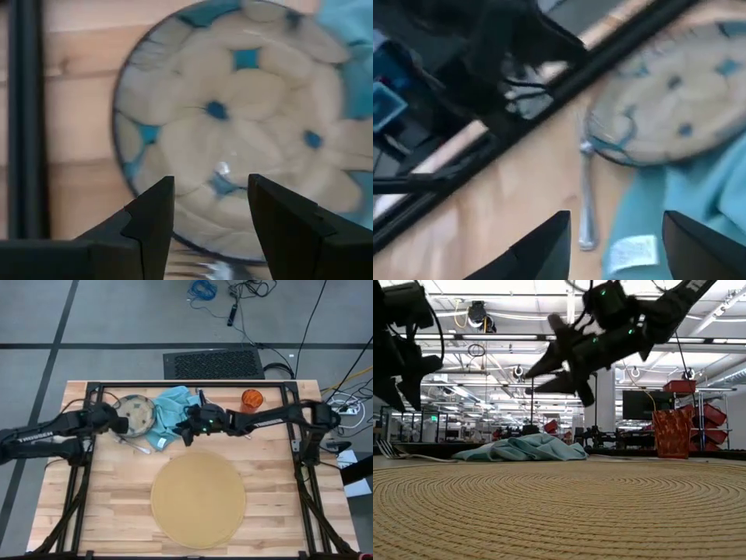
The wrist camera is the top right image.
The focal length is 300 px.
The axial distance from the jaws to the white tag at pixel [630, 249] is 0.09 m.
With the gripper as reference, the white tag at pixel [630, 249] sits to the right.
